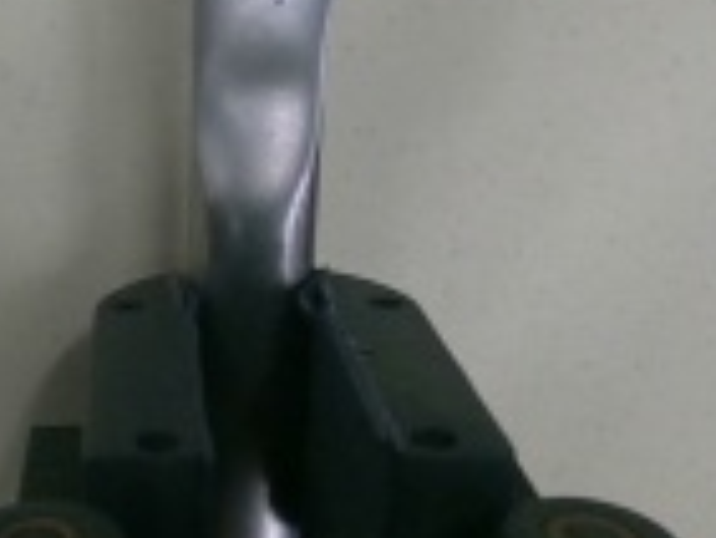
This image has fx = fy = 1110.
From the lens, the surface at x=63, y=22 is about 11.0 centimeters away.
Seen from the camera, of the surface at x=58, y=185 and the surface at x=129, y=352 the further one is the surface at x=58, y=185.
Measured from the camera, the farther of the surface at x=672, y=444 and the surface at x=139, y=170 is the surface at x=672, y=444.
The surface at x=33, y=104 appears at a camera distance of 10.9 centimeters.
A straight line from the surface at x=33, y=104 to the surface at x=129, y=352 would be 3.8 centimeters long.
